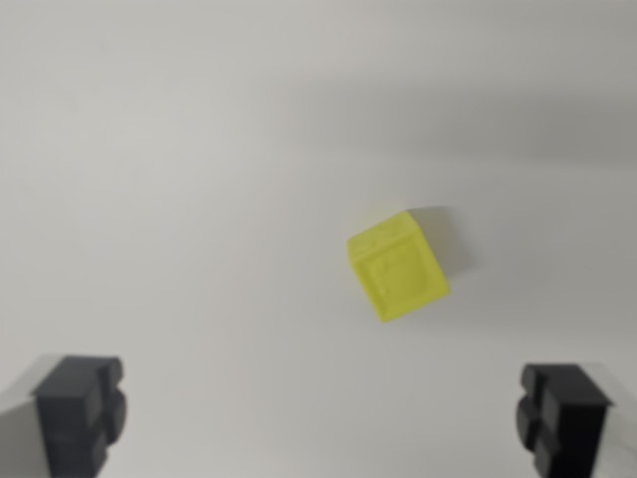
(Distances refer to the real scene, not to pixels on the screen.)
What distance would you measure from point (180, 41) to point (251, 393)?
0.937 feet

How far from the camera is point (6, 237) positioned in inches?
15.78

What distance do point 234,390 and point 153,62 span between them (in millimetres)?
270

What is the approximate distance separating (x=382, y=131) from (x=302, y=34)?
9.0 cm

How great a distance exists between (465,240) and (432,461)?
0.20 m

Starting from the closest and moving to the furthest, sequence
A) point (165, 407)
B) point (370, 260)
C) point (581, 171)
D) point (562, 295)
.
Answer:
1. point (370, 260)
2. point (581, 171)
3. point (562, 295)
4. point (165, 407)

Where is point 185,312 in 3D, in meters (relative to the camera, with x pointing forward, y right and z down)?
(0.415, -0.116, 0.059)

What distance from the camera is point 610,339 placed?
41.5cm

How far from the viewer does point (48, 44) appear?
14.30 inches

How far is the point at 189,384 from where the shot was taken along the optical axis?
0.43 m

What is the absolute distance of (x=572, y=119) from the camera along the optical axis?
14.60 inches

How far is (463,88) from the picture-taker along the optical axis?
0.37 meters

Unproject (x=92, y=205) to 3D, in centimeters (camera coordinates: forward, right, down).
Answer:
(39.3, -18.2, -2.7)

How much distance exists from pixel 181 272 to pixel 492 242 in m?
0.25

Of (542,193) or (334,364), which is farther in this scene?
(334,364)

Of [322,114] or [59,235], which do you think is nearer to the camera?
[322,114]

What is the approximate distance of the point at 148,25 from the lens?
0.36 meters

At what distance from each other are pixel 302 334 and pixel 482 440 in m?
0.18

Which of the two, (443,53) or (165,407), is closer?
(443,53)

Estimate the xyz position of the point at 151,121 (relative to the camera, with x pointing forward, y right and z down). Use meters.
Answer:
(0.376, -0.130, -0.088)

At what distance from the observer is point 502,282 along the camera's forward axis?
0.40 metres

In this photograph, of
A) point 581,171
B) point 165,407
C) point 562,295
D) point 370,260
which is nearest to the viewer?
point 370,260

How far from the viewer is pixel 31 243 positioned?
402mm
